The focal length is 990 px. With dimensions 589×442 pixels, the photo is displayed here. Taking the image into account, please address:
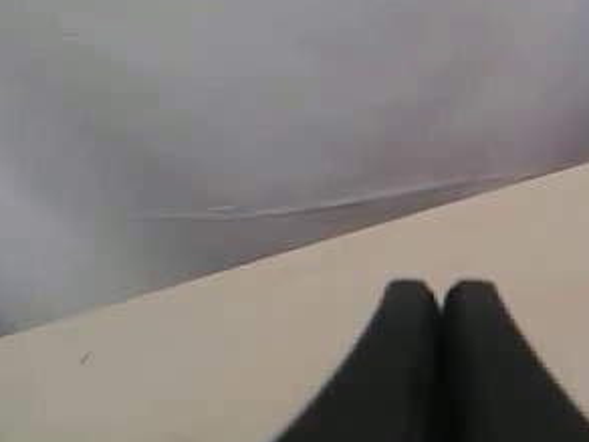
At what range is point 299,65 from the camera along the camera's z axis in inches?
35.82

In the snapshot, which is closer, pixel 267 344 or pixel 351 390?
pixel 351 390

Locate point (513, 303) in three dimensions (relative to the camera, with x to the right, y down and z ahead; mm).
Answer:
(125, 48, 567)

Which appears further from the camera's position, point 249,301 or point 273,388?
point 249,301

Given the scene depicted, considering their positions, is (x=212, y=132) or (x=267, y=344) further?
(x=212, y=132)

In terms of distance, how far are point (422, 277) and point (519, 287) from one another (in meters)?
0.077

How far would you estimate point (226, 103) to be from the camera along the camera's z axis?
3.082 ft

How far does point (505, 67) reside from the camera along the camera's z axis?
877 mm

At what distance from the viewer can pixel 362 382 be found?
0.301ft

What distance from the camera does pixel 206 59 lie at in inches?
36.26

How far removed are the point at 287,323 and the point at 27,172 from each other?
44.4 centimetres

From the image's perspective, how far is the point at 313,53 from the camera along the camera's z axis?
0.901m

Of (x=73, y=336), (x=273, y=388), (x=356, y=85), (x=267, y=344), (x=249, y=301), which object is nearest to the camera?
(x=273, y=388)

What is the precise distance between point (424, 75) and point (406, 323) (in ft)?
2.658

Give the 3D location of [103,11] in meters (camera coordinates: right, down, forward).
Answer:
(-0.172, -0.191, 0.915)

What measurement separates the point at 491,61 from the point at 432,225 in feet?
0.817

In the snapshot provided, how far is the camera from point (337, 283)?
675 millimetres

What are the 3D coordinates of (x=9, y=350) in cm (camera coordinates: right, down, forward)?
(-21.0, 9.3, 79.7)

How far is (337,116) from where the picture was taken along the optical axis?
928 millimetres

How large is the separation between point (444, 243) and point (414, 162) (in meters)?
0.283

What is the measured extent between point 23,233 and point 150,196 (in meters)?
0.135

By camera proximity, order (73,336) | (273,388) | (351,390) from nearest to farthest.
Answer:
(351,390), (273,388), (73,336)

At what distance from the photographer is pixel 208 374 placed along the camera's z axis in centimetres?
64.0
